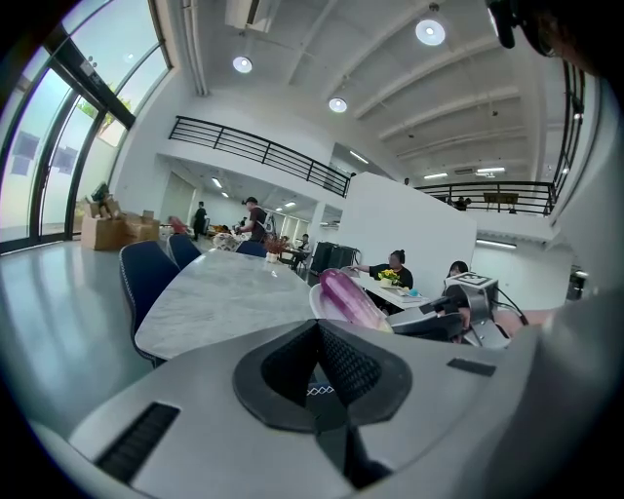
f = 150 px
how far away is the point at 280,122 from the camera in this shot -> Measured from the camera, the point at 280,122 is 156.7 inches away.
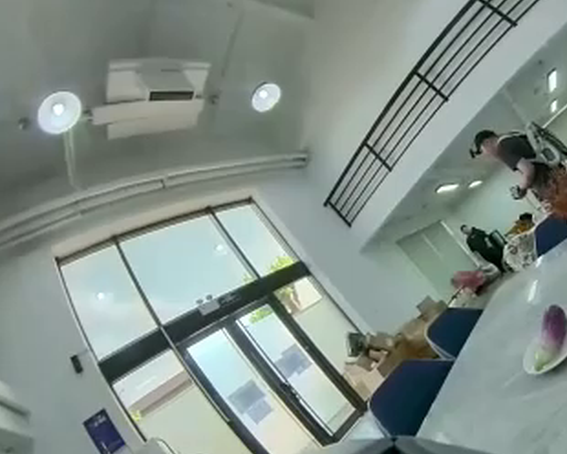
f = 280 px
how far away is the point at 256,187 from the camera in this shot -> Measured from the camera, the point at 256,187 is 234.1 inches away.
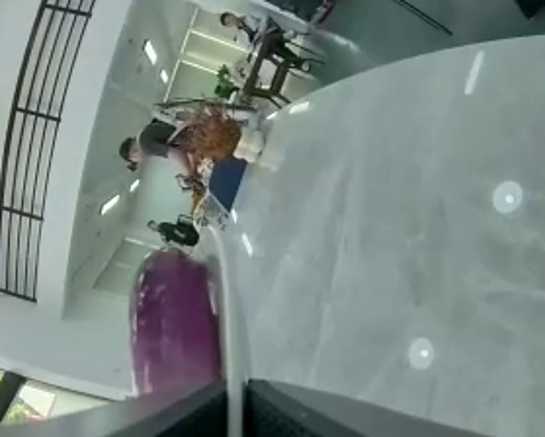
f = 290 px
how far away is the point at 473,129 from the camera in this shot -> Measured from the camera, the point at 473,129 is 9.3 inches away.
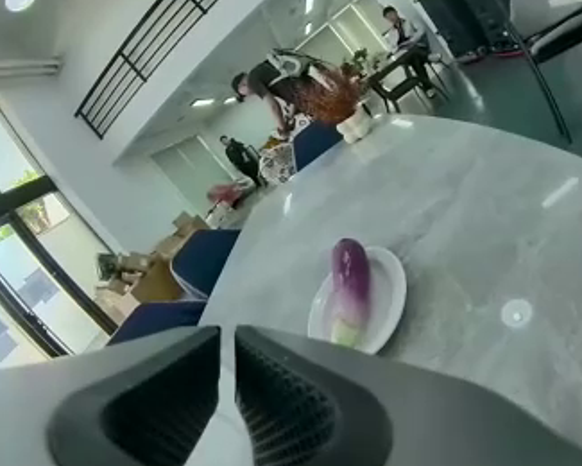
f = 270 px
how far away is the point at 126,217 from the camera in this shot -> Measured from the camera, the point at 126,217 is 164.9 inches away.
